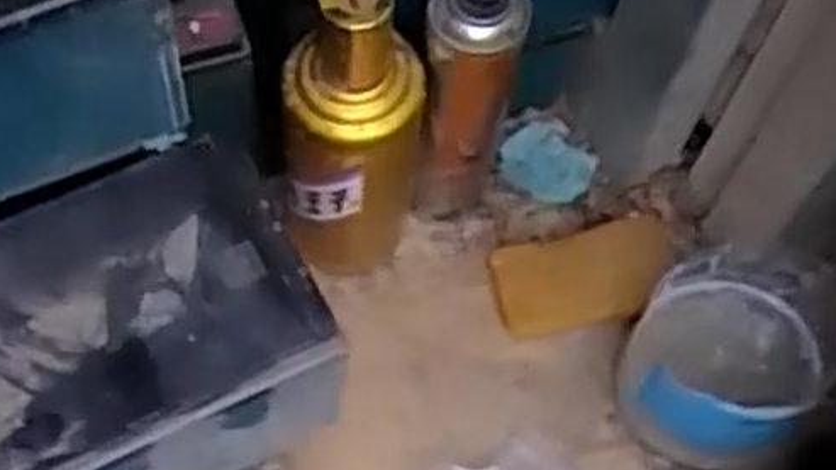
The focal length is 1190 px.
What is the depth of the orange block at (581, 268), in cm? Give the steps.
Endpoints: (490, 286), (676, 240)
Real size ~ 11.4 cm
Size in the image = sqrt((676 - 490)**2 + (286 - 240)**2) = 192 px
Depth = focal length * real size / size in the image = 1190 * 11.4 / 192 = 70.7 cm
